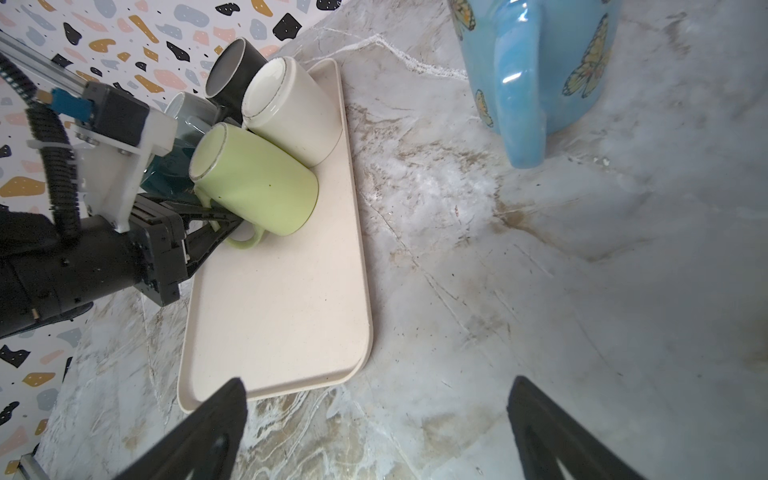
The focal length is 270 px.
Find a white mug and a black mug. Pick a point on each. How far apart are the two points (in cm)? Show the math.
White mug: pixel (291, 112), depth ≈ 26.8 cm
Black mug: pixel (233, 71), depth ≈ 29.6 cm
Offset in the image plane ≈ 9.1 cm
Depth offset = 29.6 - 26.8 = 2.8 cm
Distance = sqrt(offset in the image plane^2 + depth offset^2) = sqrt(9.1^2 + 2.8^2) = 9.5 cm
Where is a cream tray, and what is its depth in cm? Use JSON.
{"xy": [282, 316], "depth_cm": 27.9}
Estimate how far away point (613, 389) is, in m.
0.143
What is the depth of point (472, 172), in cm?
22.2
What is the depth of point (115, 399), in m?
0.411
